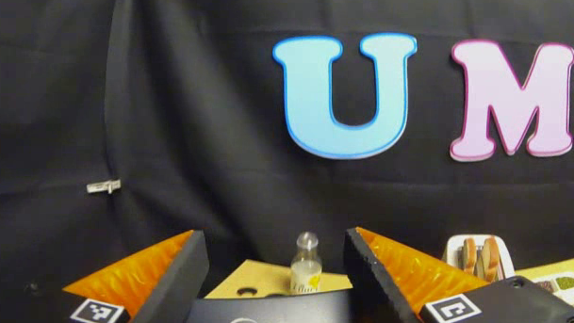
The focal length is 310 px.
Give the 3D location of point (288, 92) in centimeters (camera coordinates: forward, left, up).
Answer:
(69.4, -0.5, 18.4)

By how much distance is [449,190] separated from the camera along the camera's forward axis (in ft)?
2.071

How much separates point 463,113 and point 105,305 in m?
0.709

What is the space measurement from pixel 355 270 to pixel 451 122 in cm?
59.6

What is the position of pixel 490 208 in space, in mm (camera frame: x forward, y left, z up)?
(609, -491, -156)

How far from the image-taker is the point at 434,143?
62.2 centimetres

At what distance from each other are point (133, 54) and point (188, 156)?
0.395m

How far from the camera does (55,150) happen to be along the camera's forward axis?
0.608 m

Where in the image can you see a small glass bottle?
[306,264]

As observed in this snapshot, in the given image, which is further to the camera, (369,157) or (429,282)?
(369,157)

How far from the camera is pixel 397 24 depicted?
59.2 centimetres

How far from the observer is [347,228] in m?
0.705

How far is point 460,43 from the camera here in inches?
21.97

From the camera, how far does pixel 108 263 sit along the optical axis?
30.08 inches

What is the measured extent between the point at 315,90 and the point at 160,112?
44.5 centimetres

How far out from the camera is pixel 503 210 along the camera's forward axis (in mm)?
600

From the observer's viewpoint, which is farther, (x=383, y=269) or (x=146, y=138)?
(x=146, y=138)
